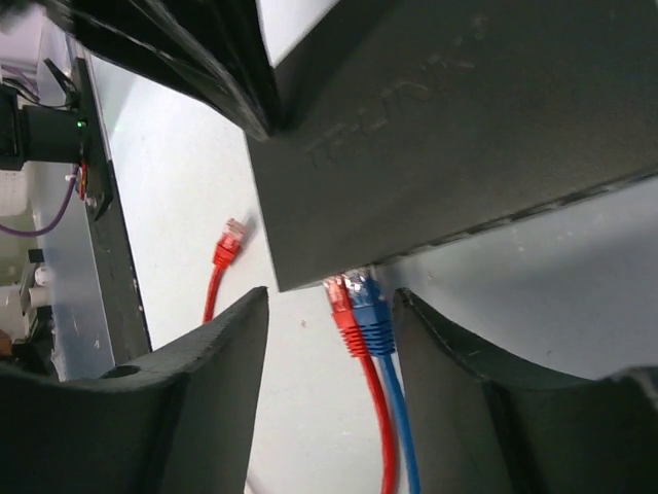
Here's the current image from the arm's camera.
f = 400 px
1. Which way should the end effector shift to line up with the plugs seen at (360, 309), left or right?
Right
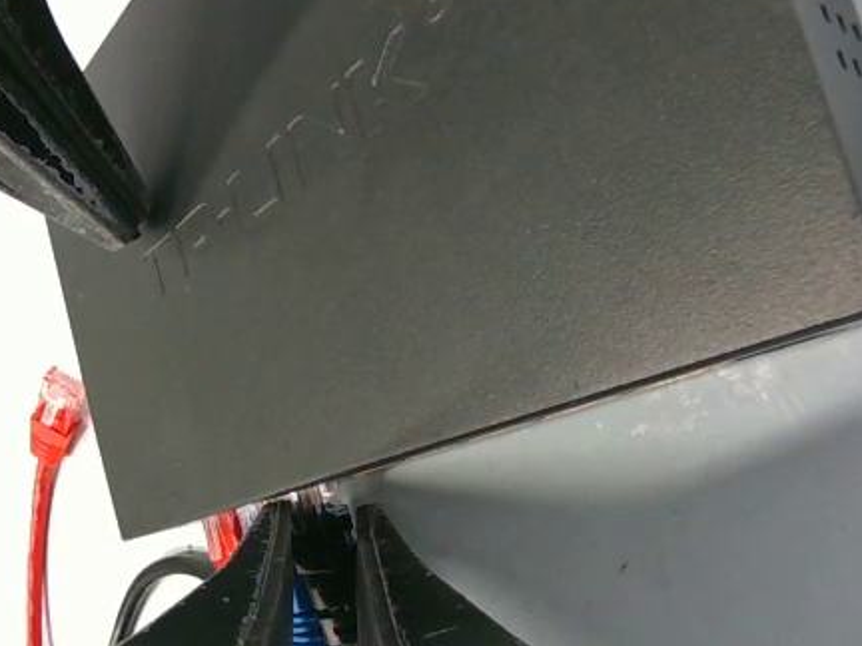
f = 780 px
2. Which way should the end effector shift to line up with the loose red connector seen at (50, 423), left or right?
Left
